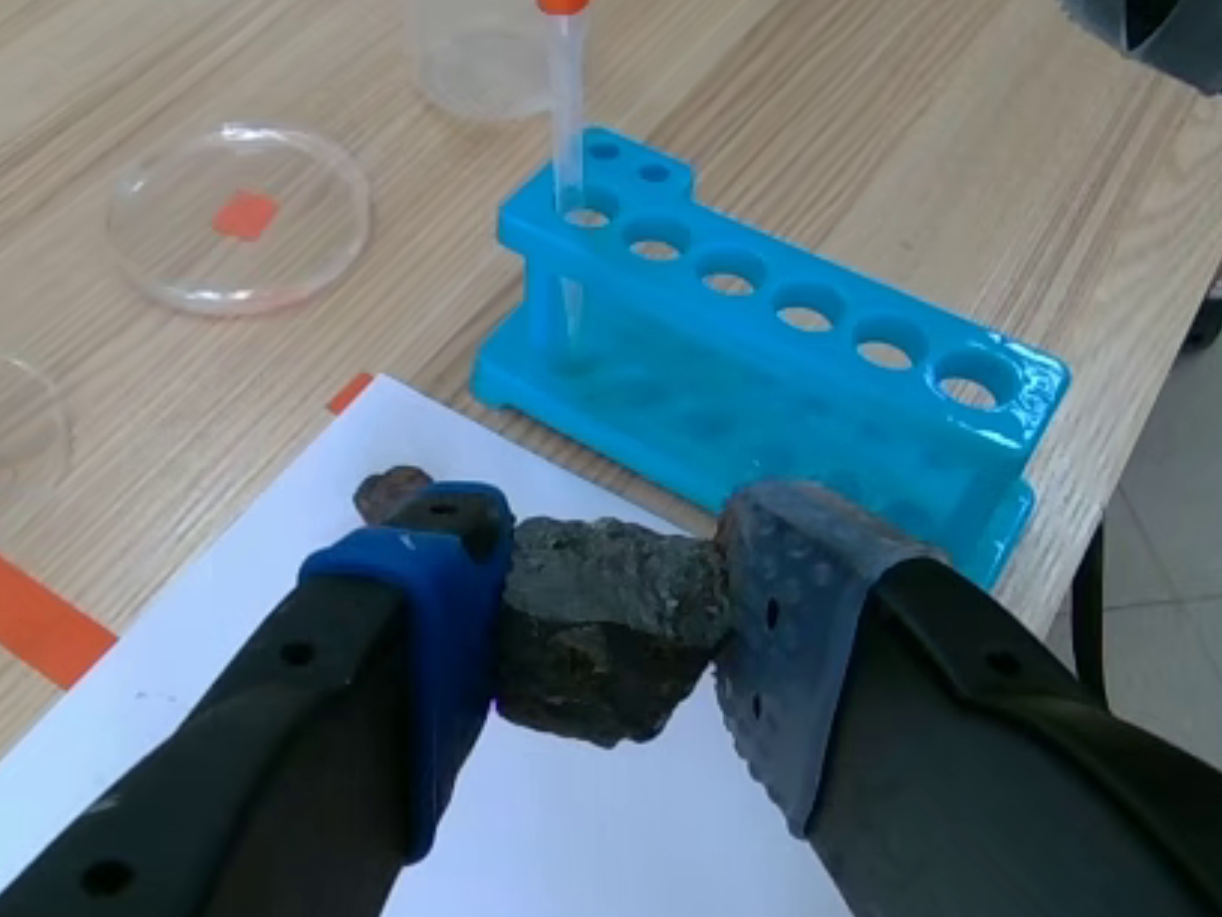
* **the mineral at column 590, row 616 range from camera:** 0.13 m
